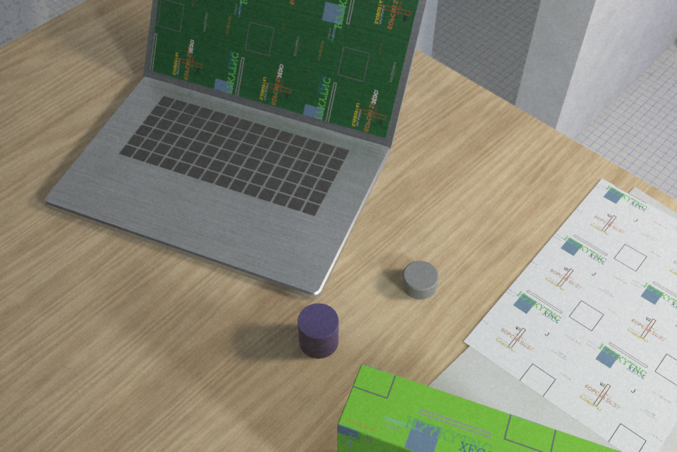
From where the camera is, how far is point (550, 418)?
76.3 centimetres

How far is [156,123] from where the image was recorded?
995mm

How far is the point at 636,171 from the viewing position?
1.819 meters

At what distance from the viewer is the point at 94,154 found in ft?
3.158

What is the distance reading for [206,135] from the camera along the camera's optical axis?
3.220 ft

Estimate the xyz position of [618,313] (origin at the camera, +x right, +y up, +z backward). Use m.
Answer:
(0.301, -0.094, -0.836)

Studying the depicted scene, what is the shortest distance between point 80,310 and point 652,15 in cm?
150.2

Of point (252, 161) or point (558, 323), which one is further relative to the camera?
point (252, 161)

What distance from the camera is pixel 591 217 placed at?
3.007 ft

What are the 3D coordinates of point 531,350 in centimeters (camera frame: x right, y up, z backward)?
(20.1, -13.0, -80.9)

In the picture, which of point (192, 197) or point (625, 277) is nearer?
point (625, 277)

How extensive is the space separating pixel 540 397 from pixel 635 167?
3.943ft

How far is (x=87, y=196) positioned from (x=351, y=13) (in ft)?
1.262

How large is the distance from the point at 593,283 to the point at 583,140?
1.102m

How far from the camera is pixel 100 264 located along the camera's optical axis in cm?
87.6

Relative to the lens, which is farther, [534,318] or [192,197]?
[192,197]

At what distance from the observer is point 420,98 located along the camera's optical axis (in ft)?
3.417

